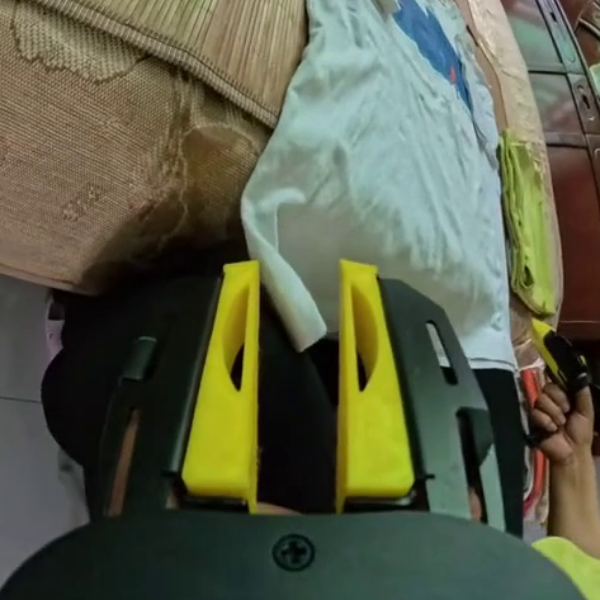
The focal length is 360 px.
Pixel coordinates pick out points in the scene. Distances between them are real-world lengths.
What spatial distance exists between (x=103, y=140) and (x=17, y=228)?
0.286 feet

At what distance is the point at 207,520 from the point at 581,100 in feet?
5.79

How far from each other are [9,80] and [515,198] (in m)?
0.95

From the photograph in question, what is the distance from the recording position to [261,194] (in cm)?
22.2

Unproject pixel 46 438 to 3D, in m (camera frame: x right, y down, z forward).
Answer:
(-0.511, 0.290, 0.590)

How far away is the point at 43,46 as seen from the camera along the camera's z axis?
4.62 inches

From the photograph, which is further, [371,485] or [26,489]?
[26,489]

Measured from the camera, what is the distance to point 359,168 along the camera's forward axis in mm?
289

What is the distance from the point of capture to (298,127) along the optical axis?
0.23 m

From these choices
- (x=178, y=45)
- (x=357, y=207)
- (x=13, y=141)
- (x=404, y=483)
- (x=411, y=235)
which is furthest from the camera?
(x=411, y=235)

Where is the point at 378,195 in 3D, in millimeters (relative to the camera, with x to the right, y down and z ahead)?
(71, -93, 309)

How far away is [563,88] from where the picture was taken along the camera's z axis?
3.604 ft

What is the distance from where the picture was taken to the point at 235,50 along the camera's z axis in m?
0.20

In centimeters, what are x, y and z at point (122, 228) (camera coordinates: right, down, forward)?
(-11.6, -4.5, 21.3)

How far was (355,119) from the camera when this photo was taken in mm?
287

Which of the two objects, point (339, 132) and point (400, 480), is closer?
point (400, 480)

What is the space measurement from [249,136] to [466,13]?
3.861 ft

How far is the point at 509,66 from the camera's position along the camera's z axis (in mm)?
1108

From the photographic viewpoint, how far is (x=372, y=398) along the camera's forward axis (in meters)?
0.08

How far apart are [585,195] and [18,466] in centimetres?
182.0

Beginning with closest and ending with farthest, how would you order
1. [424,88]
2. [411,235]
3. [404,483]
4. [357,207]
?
[404,483]
[357,207]
[411,235]
[424,88]

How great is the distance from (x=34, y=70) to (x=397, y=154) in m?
0.33

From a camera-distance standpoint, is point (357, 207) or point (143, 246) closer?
point (143, 246)
